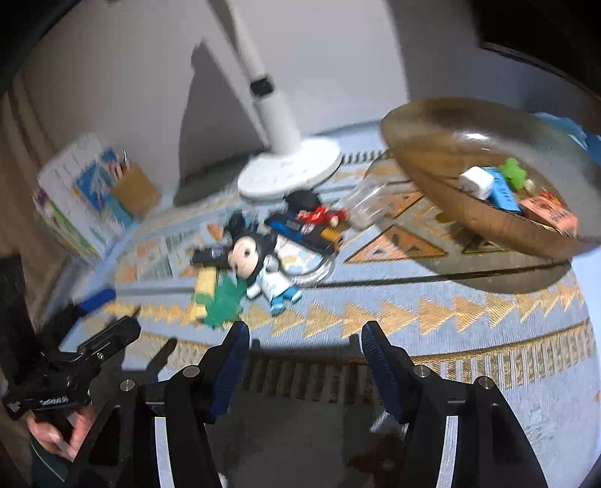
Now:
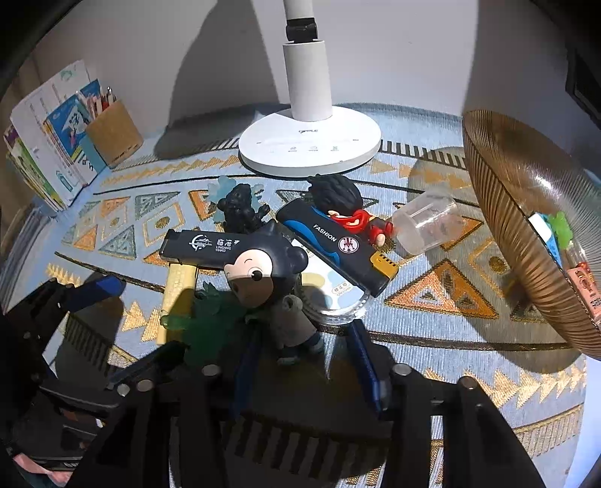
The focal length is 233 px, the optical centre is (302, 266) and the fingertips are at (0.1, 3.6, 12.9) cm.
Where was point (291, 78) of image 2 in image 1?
[265, 126]
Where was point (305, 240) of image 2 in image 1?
[282, 235]
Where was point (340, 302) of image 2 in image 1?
[307, 267]
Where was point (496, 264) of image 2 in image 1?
[443, 217]
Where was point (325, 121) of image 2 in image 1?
[297, 153]
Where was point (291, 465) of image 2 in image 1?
[283, 389]
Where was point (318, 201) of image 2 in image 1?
[291, 208]
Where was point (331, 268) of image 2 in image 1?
[300, 248]
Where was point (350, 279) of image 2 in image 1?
[311, 249]
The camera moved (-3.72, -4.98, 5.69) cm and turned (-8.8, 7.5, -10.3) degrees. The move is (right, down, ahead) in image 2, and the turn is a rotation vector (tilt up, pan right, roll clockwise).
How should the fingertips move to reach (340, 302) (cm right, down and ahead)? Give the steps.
Match in image 1: (307, 267)
Lens distortion: small
Corrected for the turn = (307, 267) rotated by (8.8, -7.5, 10.3) degrees = (279, 229)
Shift in y = 229 - 302 = -73 px
Pixels from centre = 229 - 266 = -37 px
Depth = (focal length · move down - pixels from centre · move ahead) / shift = (233 · (-4.98) - (-37) · 5.69) / (-73) = (-1160.34 - (-210.53)) / (-73) = -949.81 / (-73) = 13.0 cm
Right of the camera = (x - centre x) · depth / focal length = (340 - 302) · 13.0 / 233 = 2.1 cm
Down from the camera = (y - centre y) · depth / focal length = (302 - 266) · 13.0 / 233 = 2.0 cm
Offset = (right, down, depth) - fingertips = (2.1, 2.0, 13.0) - (0.1, 3.6, 12.9) = (2.0, -1.6, 0.1) cm
Would closing now pinch that exact spot? maybe
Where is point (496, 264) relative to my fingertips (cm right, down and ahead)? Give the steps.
Match in image 1: (443, 217)
Lens distortion: too large to triangulate
Depth by eye ≈ 13.3 cm
Right of the camera ≈ 14.9 cm
Down from the camera ≈ -0.2 cm
Offset = (right, down, depth) - fingertips = (14.9, -0.2, 13.3) - (0.1, 3.6, 12.9) = (14.8, -3.8, 0.4) cm
Would closing now pinch that exact spot? no
